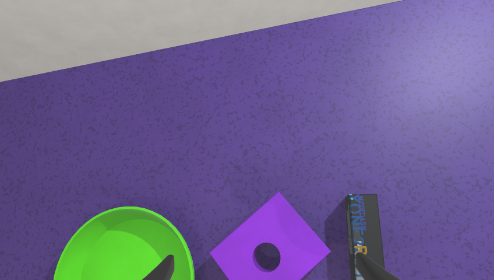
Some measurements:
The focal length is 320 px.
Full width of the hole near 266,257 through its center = 0.02 m
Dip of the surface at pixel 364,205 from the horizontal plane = 0 deg
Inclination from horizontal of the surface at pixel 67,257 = 78 deg
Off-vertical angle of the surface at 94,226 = 16 deg
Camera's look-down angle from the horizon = 72 deg
